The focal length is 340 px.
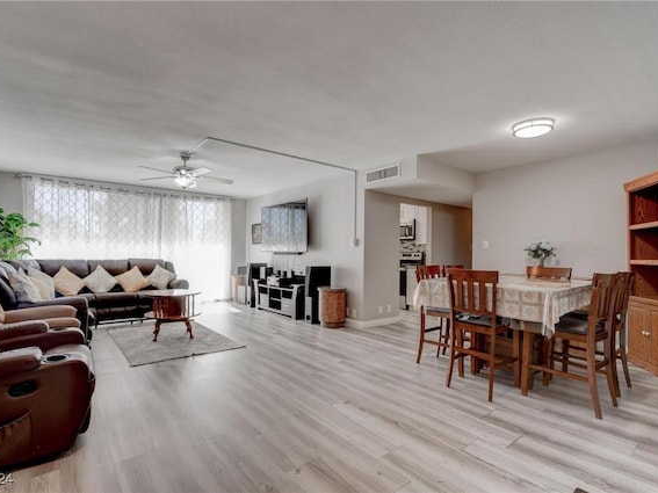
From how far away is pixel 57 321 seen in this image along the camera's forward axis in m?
2.79

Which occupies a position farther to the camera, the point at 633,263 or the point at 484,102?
the point at 633,263

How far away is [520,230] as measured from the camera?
16.4 ft

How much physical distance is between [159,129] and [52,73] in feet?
3.79

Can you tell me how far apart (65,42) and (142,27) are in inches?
22.5

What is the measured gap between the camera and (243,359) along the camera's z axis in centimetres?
368

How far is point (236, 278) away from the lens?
25.6ft

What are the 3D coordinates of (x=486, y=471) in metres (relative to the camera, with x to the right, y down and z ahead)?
(0.85, 1.21, 1.84)

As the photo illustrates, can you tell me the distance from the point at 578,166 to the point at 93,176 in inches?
299

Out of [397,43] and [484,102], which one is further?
[484,102]

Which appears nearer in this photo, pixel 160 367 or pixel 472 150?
pixel 160 367

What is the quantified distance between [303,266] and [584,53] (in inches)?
207

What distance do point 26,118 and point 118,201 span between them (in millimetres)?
3384

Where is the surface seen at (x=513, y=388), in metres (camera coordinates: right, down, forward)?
(1.62, 1.25, 3.02)

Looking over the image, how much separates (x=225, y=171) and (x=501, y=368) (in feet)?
15.4

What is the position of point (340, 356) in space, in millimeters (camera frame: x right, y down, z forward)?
(128, 1258, 3847)

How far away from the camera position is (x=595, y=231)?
4322 mm

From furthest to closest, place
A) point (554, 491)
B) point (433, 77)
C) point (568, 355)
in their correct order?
point (568, 355) → point (433, 77) → point (554, 491)

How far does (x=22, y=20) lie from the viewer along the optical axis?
1838 millimetres

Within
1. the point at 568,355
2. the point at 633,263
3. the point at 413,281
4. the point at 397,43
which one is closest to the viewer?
the point at 397,43

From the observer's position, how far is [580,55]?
7.32ft

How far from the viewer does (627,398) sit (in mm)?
2815

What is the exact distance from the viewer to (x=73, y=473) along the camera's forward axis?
1.74m
